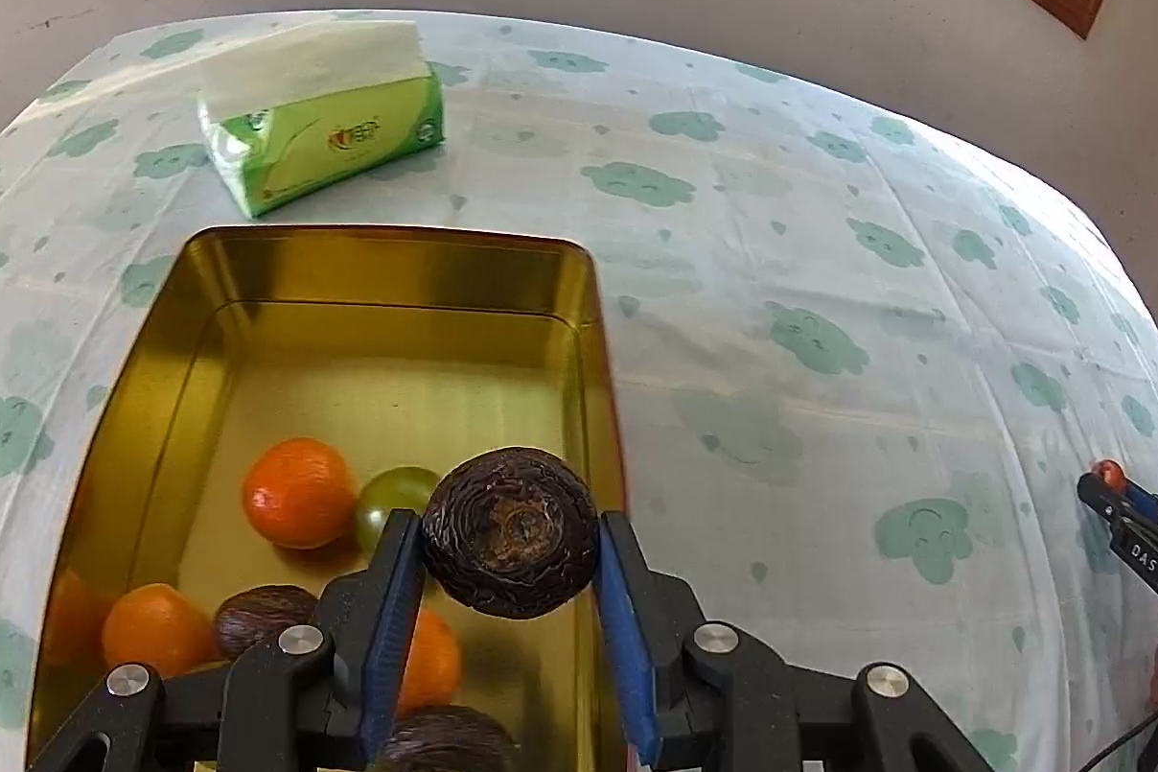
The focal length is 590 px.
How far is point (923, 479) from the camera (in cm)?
24.3
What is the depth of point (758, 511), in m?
0.23
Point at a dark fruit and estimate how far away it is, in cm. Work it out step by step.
Position in the image: (510, 527)
Endpoints: (423, 533), (597, 533)
Apparent size = 597 − 423 = 174 px
Actual size ≈ 3.3 cm
Depth = focal length × actual size / apparent size = 590 × 3.3 / 174 = 11.2 cm
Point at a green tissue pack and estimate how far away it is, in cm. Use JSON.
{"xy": [302, 107], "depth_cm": 28.3}
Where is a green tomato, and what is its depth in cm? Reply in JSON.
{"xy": [398, 488], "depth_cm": 18.6}
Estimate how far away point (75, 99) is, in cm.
40.4
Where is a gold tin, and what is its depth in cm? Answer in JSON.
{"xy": [398, 345], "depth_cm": 26.2}
